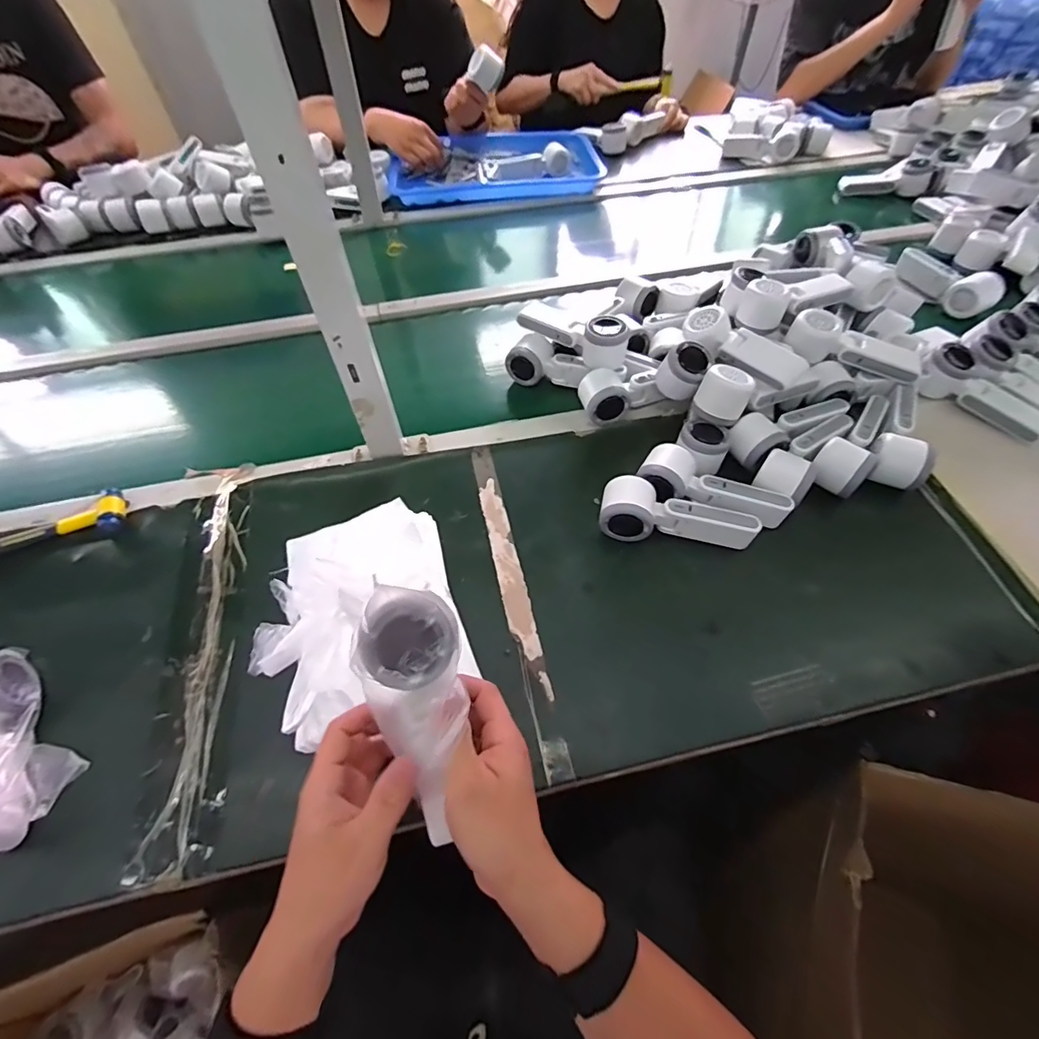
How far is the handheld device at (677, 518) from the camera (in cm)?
55.0
